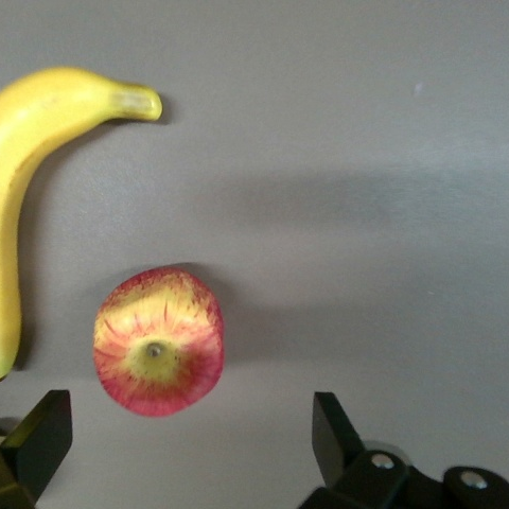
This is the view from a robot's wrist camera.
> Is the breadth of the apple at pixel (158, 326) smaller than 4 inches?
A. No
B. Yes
B.
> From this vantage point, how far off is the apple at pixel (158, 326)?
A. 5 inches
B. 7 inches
B.
